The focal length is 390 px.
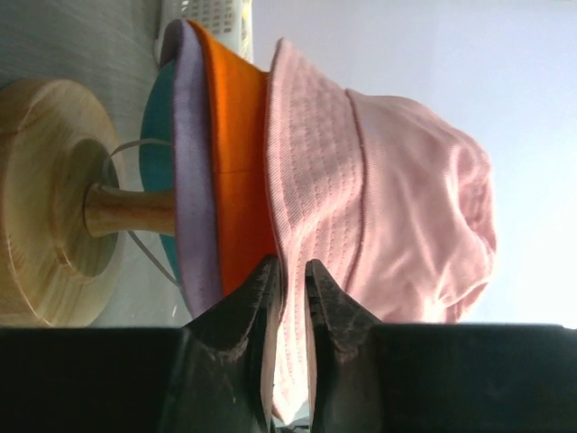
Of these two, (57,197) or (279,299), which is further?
(57,197)

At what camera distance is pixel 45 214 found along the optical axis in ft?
0.66

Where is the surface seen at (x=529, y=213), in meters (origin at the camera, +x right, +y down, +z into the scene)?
(0.582, -0.008, 0.922)

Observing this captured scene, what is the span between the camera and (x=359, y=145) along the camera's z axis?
17.8 centimetres

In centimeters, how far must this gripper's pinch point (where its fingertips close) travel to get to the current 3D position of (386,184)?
6.5

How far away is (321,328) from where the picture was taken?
79mm

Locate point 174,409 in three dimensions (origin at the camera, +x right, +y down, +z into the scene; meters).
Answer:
(-0.010, 0.017, 0.034)

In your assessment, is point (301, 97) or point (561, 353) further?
point (301, 97)

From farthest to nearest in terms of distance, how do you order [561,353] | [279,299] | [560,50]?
[560,50]
[279,299]
[561,353]

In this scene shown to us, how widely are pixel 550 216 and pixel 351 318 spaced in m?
1.05

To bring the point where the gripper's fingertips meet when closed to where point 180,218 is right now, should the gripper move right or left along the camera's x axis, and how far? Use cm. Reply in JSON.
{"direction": "left", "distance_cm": 4.0}

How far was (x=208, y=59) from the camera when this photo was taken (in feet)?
0.50

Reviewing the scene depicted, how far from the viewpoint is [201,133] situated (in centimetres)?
14.7

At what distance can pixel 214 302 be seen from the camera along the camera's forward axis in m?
0.16

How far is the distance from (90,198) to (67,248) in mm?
36

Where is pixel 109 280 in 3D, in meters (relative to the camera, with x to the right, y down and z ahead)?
(-0.129, 0.047, 0.283)

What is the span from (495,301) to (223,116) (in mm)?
1026

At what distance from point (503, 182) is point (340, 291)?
37.15 inches

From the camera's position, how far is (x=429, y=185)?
189mm

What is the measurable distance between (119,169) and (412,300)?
0.729 ft

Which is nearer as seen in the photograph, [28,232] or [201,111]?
[201,111]

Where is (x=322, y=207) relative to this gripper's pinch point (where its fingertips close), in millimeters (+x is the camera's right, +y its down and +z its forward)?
(14, -22, 9)

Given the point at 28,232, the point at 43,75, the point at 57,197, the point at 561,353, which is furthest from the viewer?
the point at 43,75

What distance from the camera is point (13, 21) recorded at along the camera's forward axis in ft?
0.69

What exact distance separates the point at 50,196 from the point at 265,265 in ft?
0.47

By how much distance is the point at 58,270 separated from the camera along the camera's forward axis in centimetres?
21.4

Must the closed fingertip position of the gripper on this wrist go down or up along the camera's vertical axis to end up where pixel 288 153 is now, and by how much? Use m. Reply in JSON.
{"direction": "up", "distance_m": 0.044}
